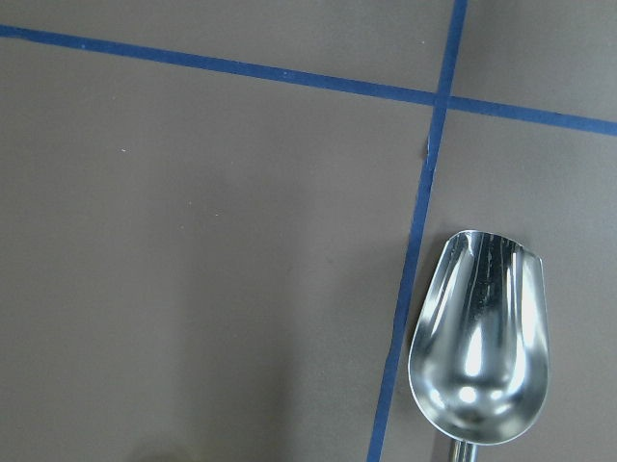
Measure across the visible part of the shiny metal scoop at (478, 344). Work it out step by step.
Real size ≈ 15.3 cm
Edges: (478, 231), (478, 444)
Size in the image = 444 − 231 = 213 px
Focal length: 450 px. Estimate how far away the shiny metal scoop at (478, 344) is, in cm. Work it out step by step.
Depth = focal length × real size ÷ size in the image = 450 × 15.3 ÷ 213 = 32.3 cm
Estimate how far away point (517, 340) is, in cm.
32.8
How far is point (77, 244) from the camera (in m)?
0.363
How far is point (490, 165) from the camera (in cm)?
34.5
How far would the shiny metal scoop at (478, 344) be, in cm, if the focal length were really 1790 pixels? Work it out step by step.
Depth = focal length × real size ÷ size in the image = 1790 × 15.3 ÷ 213 = 128.6 cm
